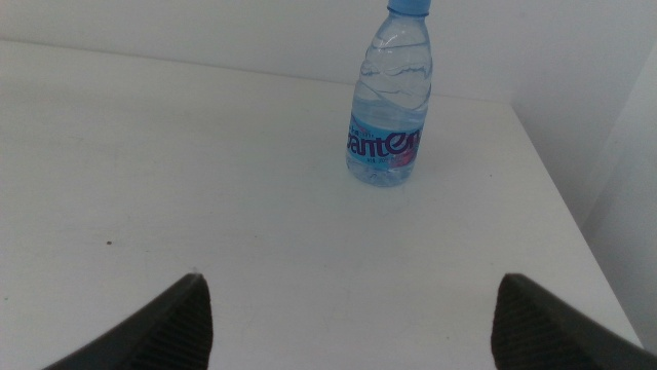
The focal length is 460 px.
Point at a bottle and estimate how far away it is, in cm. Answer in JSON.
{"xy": [393, 85], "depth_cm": 38.2}
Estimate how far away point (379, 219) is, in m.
0.39
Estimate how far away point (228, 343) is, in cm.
27.3
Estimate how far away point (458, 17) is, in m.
0.57
